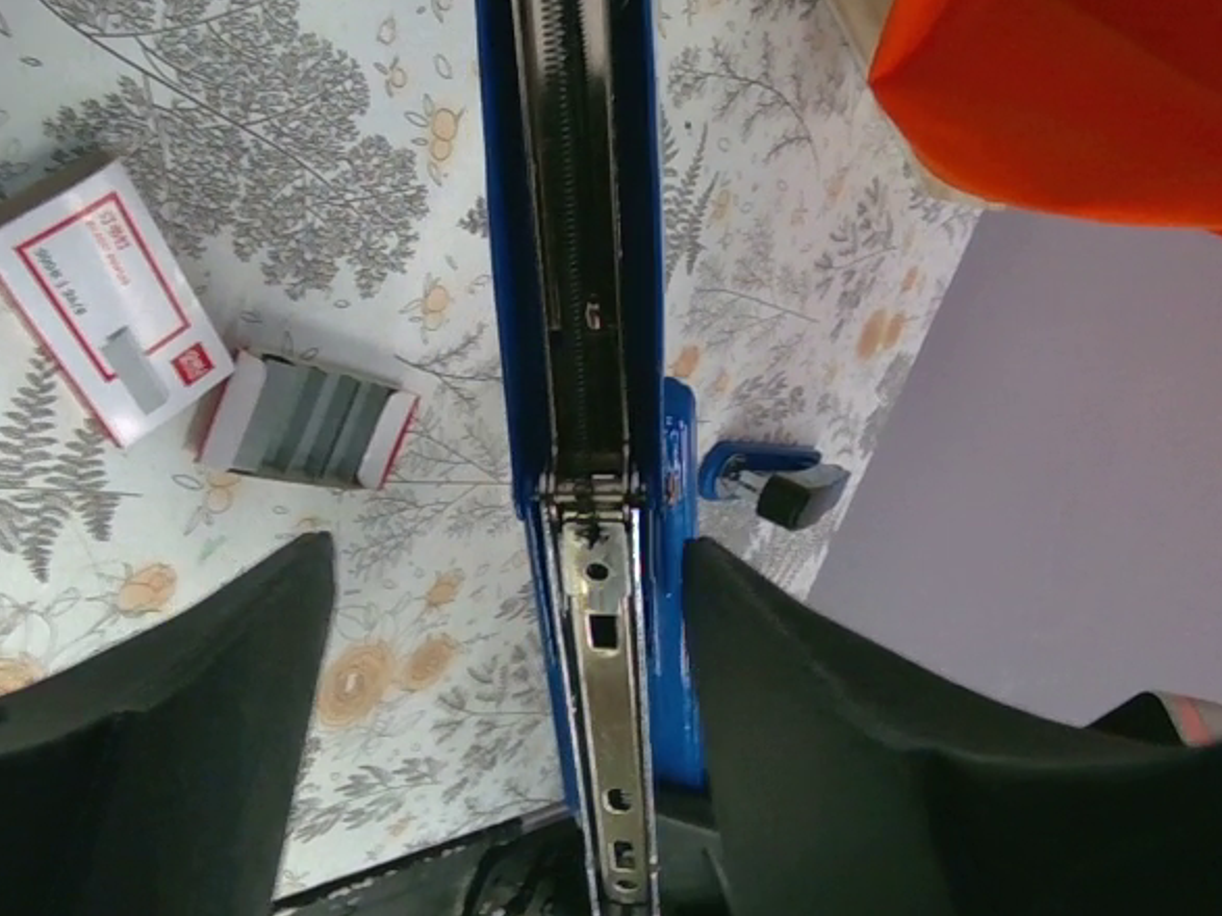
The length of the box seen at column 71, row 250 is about 0.07 m.
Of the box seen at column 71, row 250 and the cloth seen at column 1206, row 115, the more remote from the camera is the cloth.
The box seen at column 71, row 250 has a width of 0.04 m.
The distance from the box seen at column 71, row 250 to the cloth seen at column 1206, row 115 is 0.41 m.
